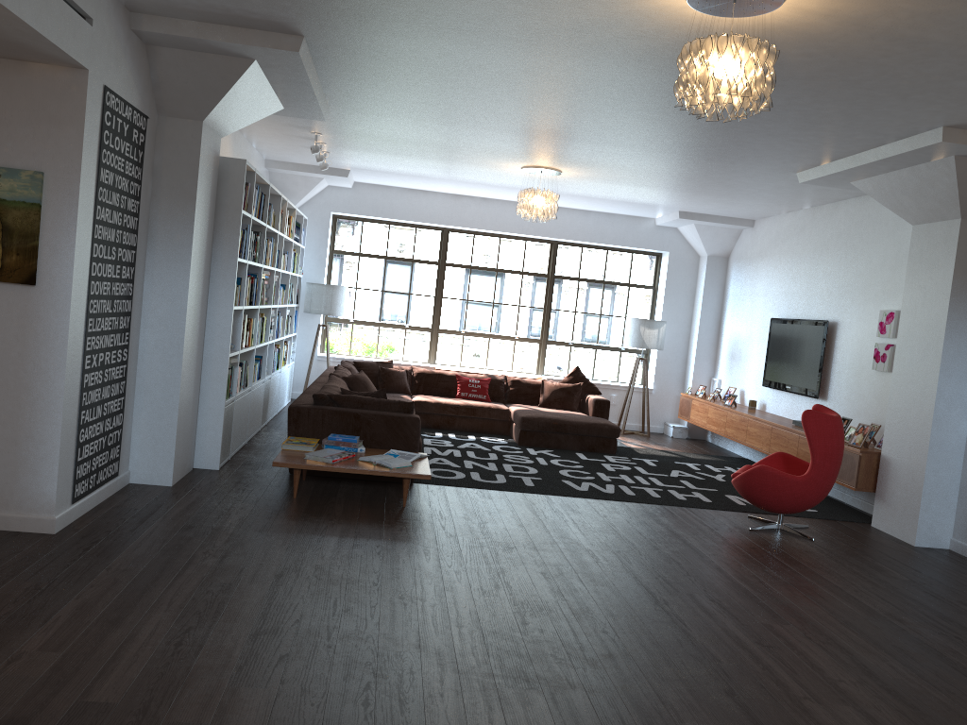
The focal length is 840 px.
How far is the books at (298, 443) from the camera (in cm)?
642.7
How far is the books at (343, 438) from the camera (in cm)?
651.9
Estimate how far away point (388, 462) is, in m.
6.130
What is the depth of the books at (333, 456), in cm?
611.4
